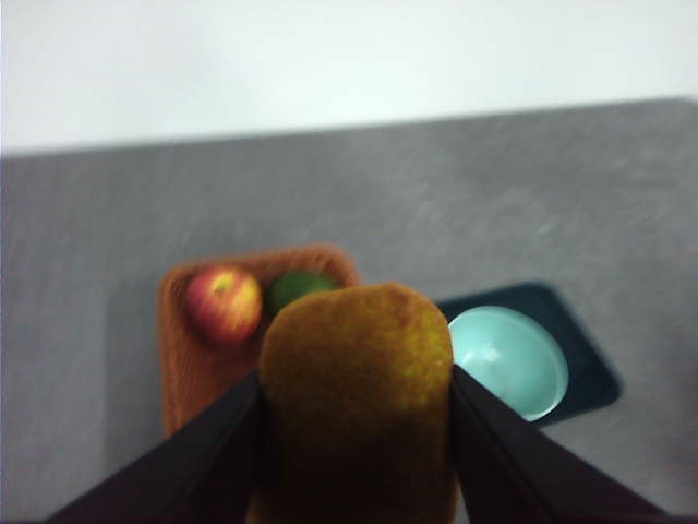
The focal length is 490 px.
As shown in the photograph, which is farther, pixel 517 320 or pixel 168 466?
pixel 517 320

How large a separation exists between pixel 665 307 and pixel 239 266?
531 mm

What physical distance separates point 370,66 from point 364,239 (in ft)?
0.91

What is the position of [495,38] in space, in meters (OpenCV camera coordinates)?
(0.213, -0.346, 0.768)

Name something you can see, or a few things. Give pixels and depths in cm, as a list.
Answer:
- golden fruit [357,394]: 10.3 cm

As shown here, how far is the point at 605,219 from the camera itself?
2.382 feet

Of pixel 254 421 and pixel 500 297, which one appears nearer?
pixel 254 421

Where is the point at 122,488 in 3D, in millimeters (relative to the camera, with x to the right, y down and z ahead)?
(-35, 33, 74)

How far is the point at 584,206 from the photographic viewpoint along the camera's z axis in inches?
29.06

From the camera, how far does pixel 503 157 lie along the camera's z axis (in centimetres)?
79.3

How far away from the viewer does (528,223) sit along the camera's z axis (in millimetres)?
701

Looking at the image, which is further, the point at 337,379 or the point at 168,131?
the point at 168,131

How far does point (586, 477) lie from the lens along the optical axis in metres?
0.07

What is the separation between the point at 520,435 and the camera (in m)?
0.09

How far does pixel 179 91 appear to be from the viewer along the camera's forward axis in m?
0.66

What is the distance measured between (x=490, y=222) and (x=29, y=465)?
583 millimetres

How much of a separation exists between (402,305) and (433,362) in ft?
0.05

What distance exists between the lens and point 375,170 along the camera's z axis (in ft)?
2.40
